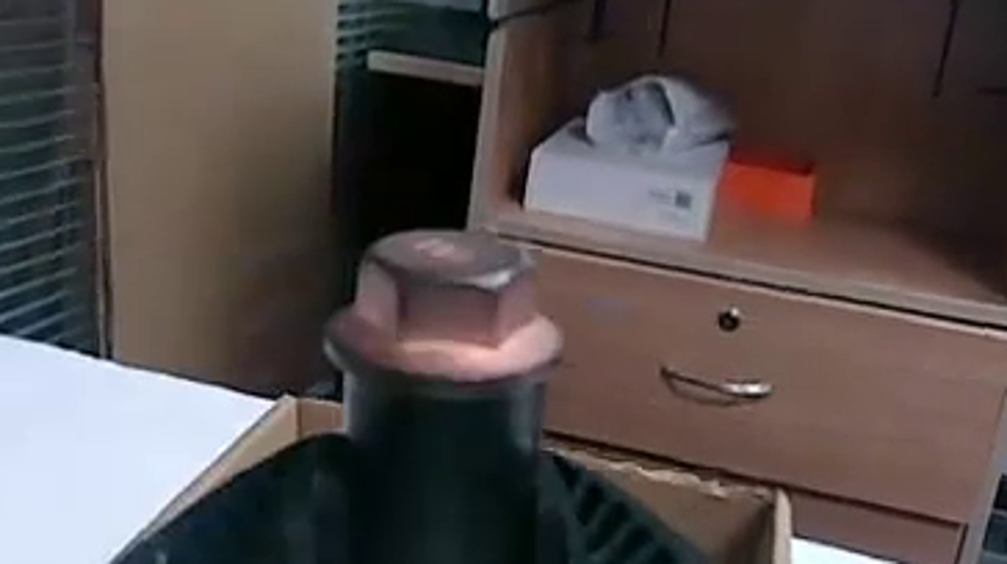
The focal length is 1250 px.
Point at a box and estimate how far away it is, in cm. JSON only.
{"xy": [654, 194], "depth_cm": 101.6}
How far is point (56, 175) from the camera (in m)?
0.910
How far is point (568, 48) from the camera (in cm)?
110.5
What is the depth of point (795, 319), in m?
0.940
